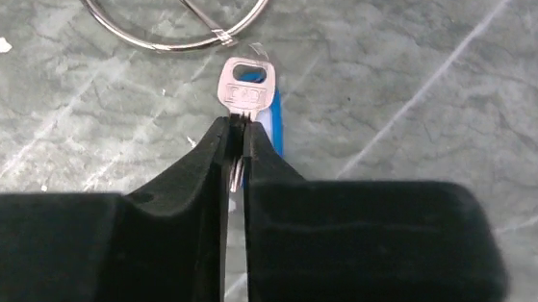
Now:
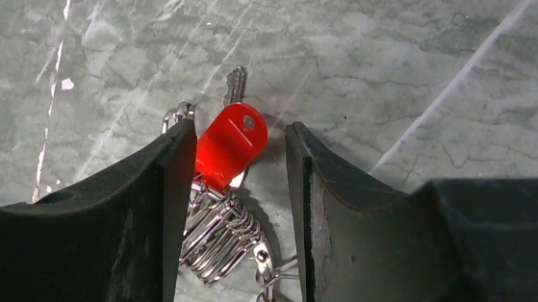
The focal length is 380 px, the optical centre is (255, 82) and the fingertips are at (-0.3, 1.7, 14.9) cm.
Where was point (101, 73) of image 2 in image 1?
[59, 35]
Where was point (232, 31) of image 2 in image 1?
[243, 5]
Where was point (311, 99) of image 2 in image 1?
[319, 81]
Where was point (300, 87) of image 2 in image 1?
[310, 68]
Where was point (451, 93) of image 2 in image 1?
[435, 82]
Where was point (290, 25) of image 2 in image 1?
[305, 7]
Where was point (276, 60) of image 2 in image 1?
[288, 40]
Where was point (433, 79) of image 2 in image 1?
[423, 69]
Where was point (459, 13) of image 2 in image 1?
[447, 17]
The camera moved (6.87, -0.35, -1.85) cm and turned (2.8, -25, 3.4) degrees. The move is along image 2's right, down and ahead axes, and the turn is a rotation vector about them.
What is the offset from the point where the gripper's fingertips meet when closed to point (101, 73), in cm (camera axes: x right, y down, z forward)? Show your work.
Match in image 1: (59, 35)
Lens distortion: small
With the camera's turn undone = (59, 35) rotated by (-2.8, 25, -3.4) degrees = (239, 64)
Disparity in x = 239 - 101 = 138 px
Pixels from centre = 239 - 255 = -16 px
Depth = (focal length * move right - pixels from centre * move ahead) / disparity = (380 * 6.87 - (-16) * (-1.85)) / 138 = (2610.6 - 29.6) / 138 = 2581 / 138 = 18.7 cm
Right of the camera = (x - centre x) * depth / focal length = (101 - 255) * 18.7 / 380 = -7.6 cm
Down from the camera = (y - centre y) * depth / focal length = (73 - 82) * 18.7 / 380 = -0.4 cm
Offset = (right, down, depth) - fingertips = (-7.6, -0.4, 18.7) - (-0.3, 1.7, 14.9) = (-7.3, -2.1, 3.8) cm
If I closed now, would that point be between the fingertips? no
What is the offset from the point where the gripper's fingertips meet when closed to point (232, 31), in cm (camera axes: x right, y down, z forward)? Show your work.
Match in image 1: (243, 5)
Lens distortion: small
With the camera's turn undone = (243, 5) rotated by (-2.8, 25, -3.4) degrees = (412, 14)
Disparity in x = 412 - 232 = 180 px
Pixels from centre = 412 - 255 = 157 px
Depth = (focal length * move right - pixels from centre * move ahead) / disparity = (380 * 6.87 - 157 * (-1.85)) / 180 = (2610.6 - (-290.45)) / 180 = 2901.05 / 180 = 16.1 cm
Right of the camera = (x - centre x) * depth / focal length = (232 - 255) * 16.1 / 380 = -1.0 cm
Down from the camera = (y - centre y) * depth / focal length = (31 - 82) * 16.1 / 380 = -2.2 cm
Offset = (right, down, depth) - fingertips = (-1.0, -2.2, 16.1) - (-0.3, 1.7, 14.9) = (-0.7, -3.9, 1.2) cm
If I closed now, would that point be between the fingertips? no
